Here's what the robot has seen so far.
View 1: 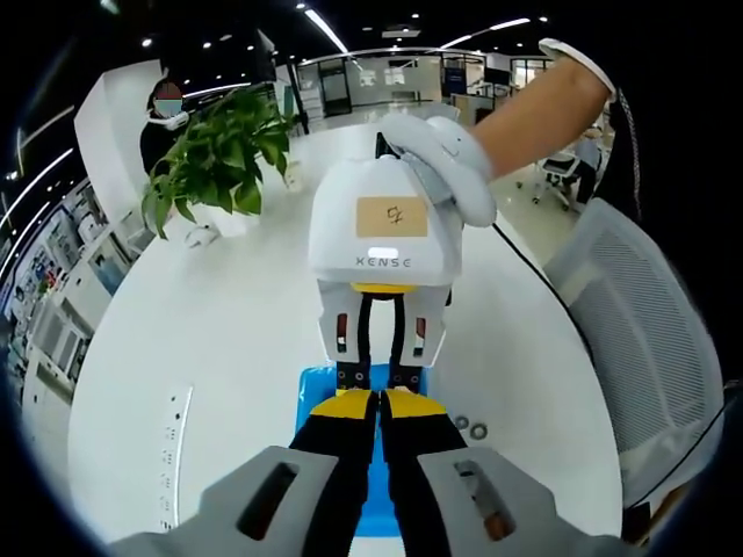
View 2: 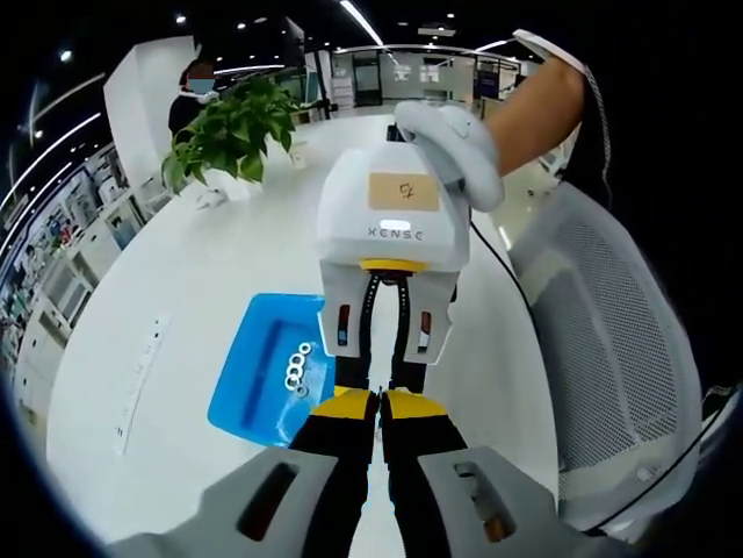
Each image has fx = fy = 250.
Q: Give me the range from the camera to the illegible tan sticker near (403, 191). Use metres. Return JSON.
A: {"estimate_m": 0.086}
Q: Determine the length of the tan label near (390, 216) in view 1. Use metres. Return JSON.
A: {"estimate_m": 0.025}
